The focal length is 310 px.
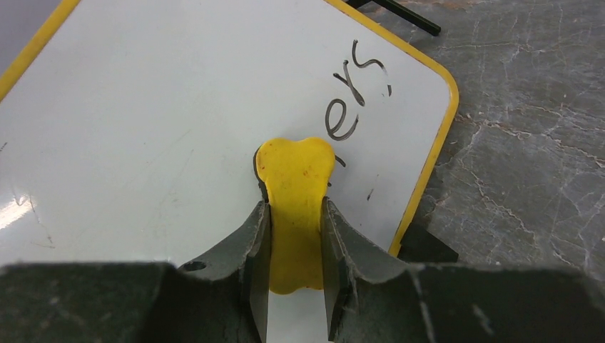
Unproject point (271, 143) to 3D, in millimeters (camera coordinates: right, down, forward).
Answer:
(-13, -13, 139)

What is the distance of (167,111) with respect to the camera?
0.15 m

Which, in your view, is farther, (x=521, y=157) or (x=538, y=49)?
(x=538, y=49)

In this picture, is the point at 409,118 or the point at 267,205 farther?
the point at 409,118

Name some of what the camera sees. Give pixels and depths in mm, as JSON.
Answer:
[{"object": "yellow eraser", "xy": [296, 179], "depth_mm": 139}]

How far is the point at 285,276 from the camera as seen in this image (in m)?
0.14

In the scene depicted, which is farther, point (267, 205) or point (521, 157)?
point (521, 157)

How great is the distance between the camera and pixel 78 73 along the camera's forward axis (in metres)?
0.15

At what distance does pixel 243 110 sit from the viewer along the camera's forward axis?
16.3 cm

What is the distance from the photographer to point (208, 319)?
0.05 m

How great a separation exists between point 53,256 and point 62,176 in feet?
0.12

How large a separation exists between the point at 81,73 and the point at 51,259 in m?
0.09

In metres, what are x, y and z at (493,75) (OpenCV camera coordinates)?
(0.131, -0.066, 0.208)

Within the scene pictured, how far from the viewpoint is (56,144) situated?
141 millimetres

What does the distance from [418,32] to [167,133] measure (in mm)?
215

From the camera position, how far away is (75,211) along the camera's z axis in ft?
0.46

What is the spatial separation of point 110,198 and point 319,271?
103mm

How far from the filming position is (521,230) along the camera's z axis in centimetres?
16.4
